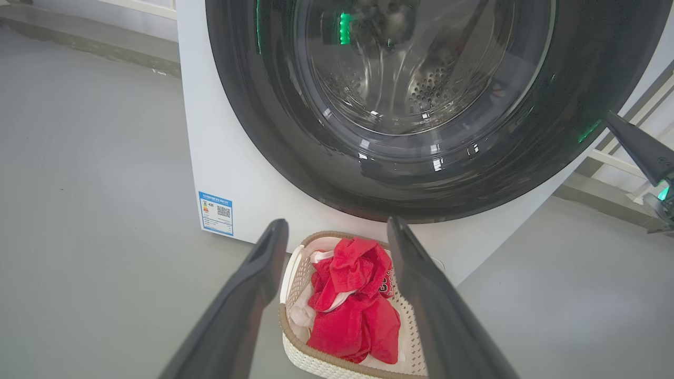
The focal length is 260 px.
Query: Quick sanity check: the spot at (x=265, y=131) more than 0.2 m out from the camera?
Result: yes
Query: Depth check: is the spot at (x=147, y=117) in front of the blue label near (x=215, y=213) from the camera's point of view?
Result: no
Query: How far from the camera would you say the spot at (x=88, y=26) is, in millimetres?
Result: Somewhere near 1107 mm.
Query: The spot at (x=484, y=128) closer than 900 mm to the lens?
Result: yes
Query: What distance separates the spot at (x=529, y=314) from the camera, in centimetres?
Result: The camera is 67.8 cm from the spot at (x=529, y=314).
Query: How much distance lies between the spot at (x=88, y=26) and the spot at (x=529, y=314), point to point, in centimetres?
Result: Roughly 209.2 cm.
